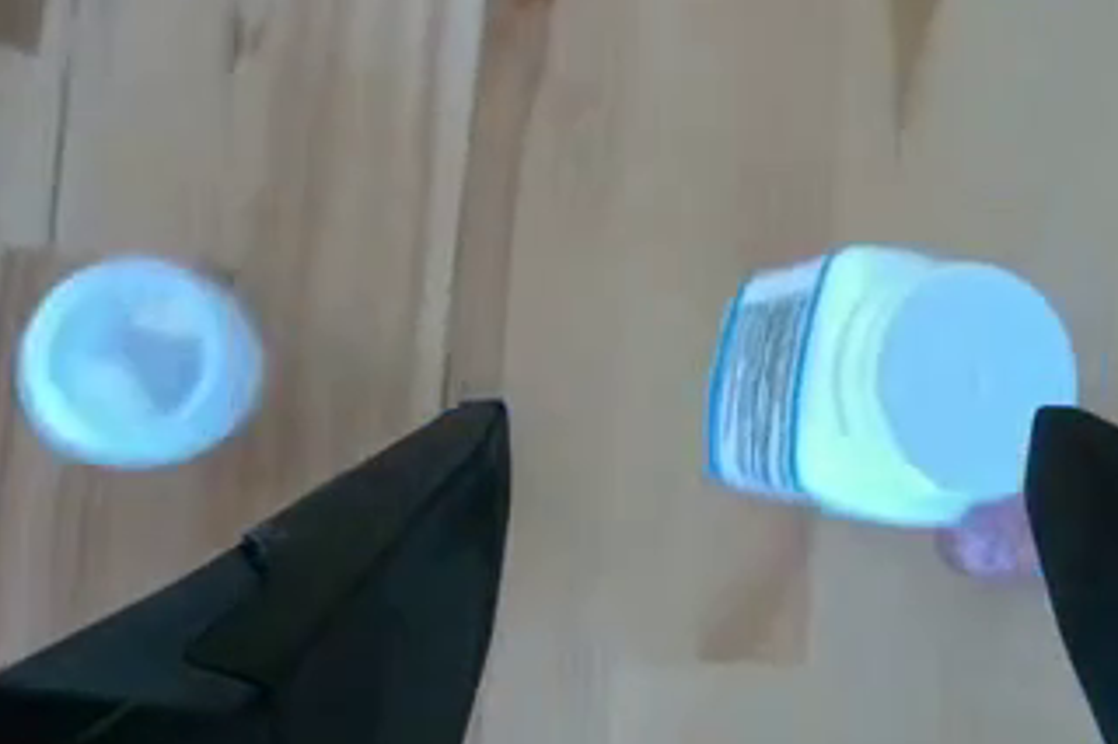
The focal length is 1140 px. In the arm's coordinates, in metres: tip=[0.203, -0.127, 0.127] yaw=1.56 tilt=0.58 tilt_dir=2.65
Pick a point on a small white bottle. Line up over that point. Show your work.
Small white bottle: pixel (896, 358)
Spot straight below the gripper: (536, 454)
Gap right in the picture ≈ 0.048 m
Gap up in the picture ≈ 0.017 m
Picture right, in the arm's axes = (cos(yaw), sin(yaw)) = (cos(1.56), sin(1.56)) = (0.011, 1.000)
Picture up, in the arm's axes = (-sin(yaw), cos(yaw)) = (-1.000, 0.011)
Move = gap right * picture right + gap up * picture up = 0.048 * (0.011, 1.000) + 0.017 * (-1.000, 0.011) = (-0.016, 0.048) m
New position = tip + move = (0.203, -0.127) + (-0.016, 0.048) = (0.187, -0.079) m
Length of the move = sqrt((-0.016)^2 + 0.048^2) = 0.051 m
Lined up before the move (within 0.02 m)? 0.051 >= 0.02, so no
